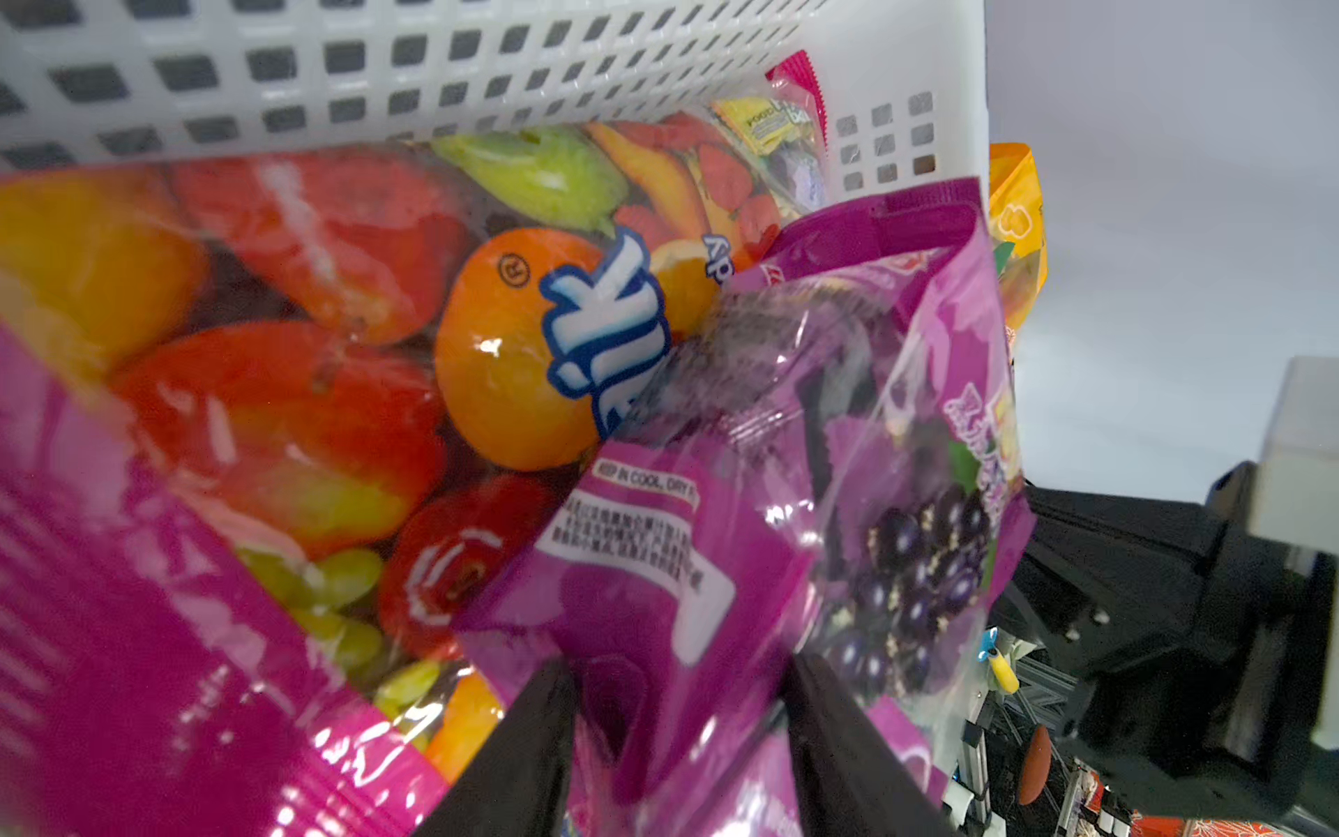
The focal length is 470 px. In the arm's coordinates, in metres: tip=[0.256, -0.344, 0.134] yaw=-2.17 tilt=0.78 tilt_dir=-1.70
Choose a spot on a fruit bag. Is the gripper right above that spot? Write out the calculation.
Fruit bag: pixel (797, 503)
Going straight down, the gripper lands at: (675, 678)
Offset right in the image ≈ 0.013 m
Offset up in the image ≈ 0.036 m
Image right, in the arm's axes = (cos(yaw), sin(yaw)) = (cos(-2.17), sin(-2.17)) = (-0.564, -0.826)
Image up, in the arm's axes = (-sin(yaw), cos(yaw)) = (0.826, -0.564)
Move = offset right × image right + offset up × image up = 0.013 × (-0.564, -0.826) + 0.036 × (0.826, -0.564) = (0.022, -0.031) m
Target = tip + move = (0.256, -0.344) + (0.022, -0.031) = (0.278, -0.375) m
Distance to move = √(0.022² + (-0.031)²) = 0.038 m
Lined up (within 0.02 m)? 0.038 ≥ 0.02, so no
